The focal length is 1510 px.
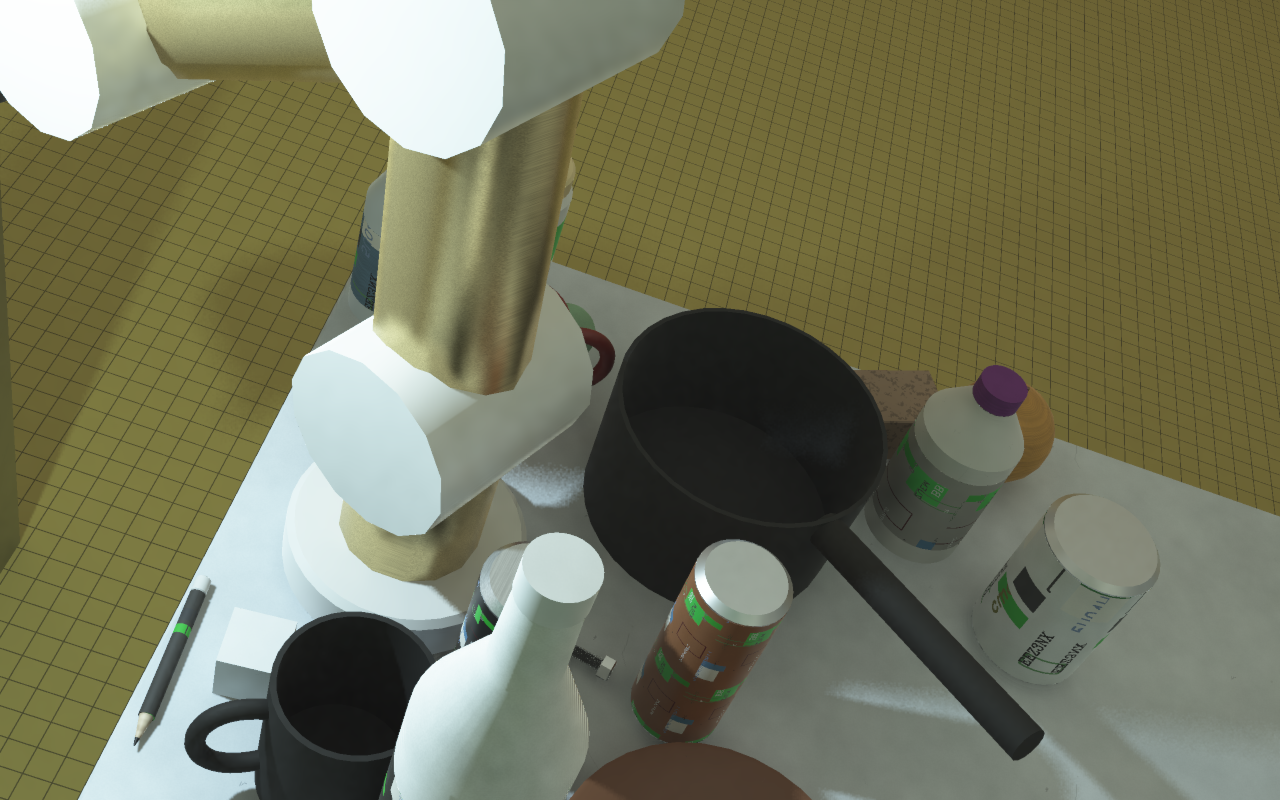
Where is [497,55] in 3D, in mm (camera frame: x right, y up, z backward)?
(-52, 126, -552)

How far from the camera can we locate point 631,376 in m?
0.95

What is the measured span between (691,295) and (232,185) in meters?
0.60

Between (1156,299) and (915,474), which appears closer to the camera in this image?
(915,474)

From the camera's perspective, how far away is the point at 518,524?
2.881 ft

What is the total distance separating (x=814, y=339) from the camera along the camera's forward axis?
0.96m

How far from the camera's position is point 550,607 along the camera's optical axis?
0.53m

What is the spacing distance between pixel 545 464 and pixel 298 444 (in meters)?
0.15

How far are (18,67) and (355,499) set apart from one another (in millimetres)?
258

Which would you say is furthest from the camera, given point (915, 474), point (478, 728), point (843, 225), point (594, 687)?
point (843, 225)

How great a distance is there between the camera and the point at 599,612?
2.940 ft

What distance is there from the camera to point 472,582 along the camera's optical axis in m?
0.84

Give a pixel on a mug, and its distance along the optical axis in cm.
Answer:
(330, 704), 80.6 cm

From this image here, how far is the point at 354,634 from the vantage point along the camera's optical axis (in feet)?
2.48

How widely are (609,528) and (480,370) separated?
229 millimetres

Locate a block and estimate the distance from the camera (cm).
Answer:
[249,653], 78.0 cm

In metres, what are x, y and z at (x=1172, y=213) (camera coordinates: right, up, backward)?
(0.858, 0.300, -2.434)

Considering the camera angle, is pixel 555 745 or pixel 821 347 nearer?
pixel 555 745

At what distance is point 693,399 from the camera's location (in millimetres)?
1014
